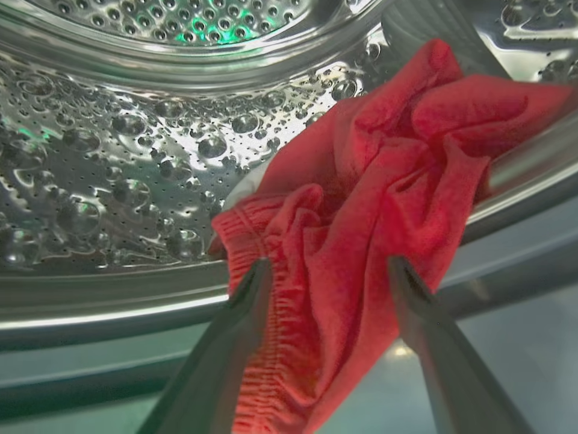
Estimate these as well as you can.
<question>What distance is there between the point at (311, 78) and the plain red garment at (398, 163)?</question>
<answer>It comes to 20.8 centimeters.</answer>
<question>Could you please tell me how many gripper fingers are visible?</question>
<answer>Two gripper fingers are visible.</answer>
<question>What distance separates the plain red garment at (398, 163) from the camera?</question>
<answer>12.1 centimeters.</answer>
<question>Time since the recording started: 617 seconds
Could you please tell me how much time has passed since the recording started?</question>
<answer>617 seconds</answer>
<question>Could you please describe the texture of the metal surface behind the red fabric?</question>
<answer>Shiny, with round bumps or dimples</answer>
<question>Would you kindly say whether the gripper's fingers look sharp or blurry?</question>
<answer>They look blurry.</answer>
